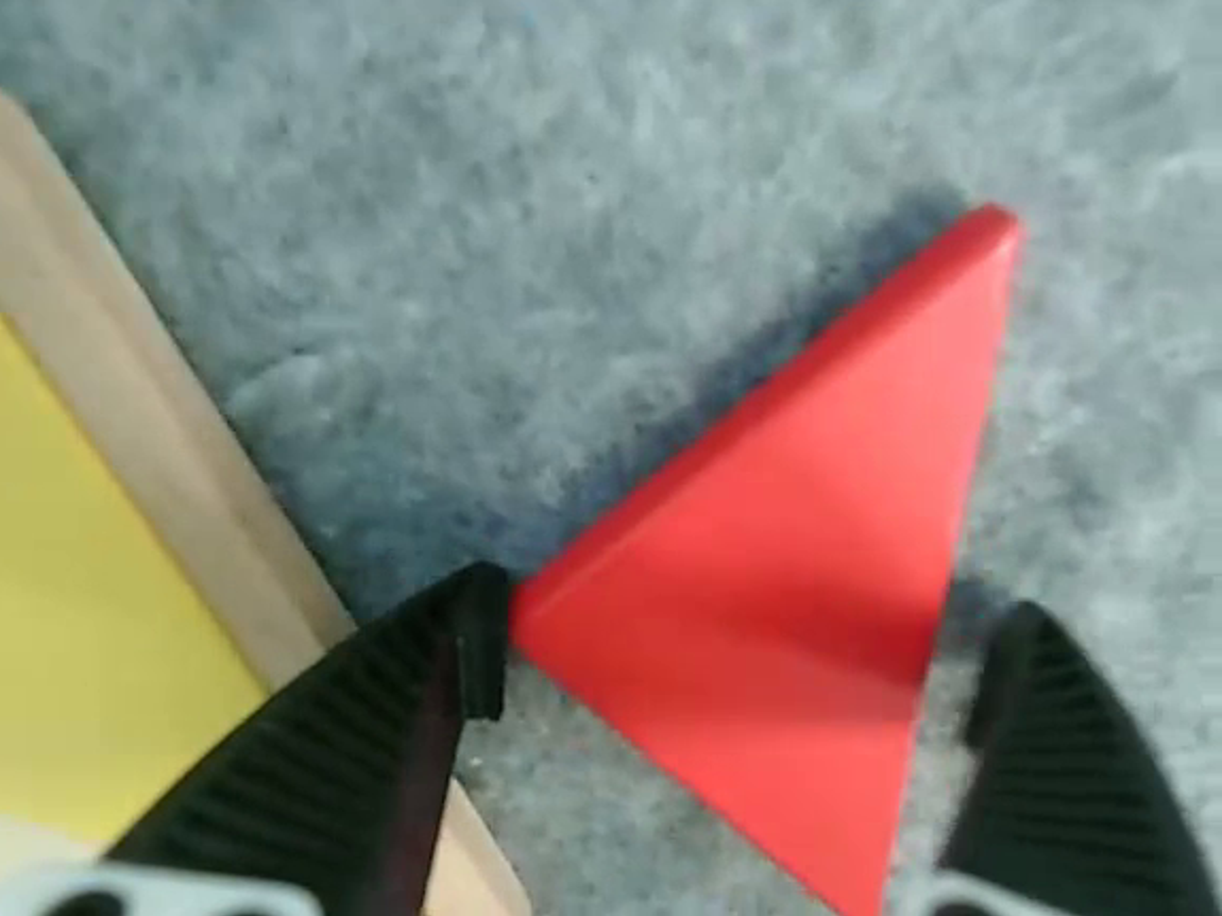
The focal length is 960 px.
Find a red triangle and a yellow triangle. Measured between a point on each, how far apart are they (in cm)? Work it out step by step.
Red triangle: at (742, 617), depth ≈ 10.8 cm
Yellow triangle: at (66, 670), depth ≈ 10.9 cm
Gap in the image plane ≈ 7.7 cm
Depth gap = 10.9 - 10.8 = 0.1 cm
Distance = sqrt(gap in the image plane^2 + depth gap^2) = sqrt(7.7^2 + 0.1^2) = 7.7 cm
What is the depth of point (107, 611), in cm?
10.6
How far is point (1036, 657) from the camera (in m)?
0.101
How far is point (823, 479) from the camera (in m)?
0.100
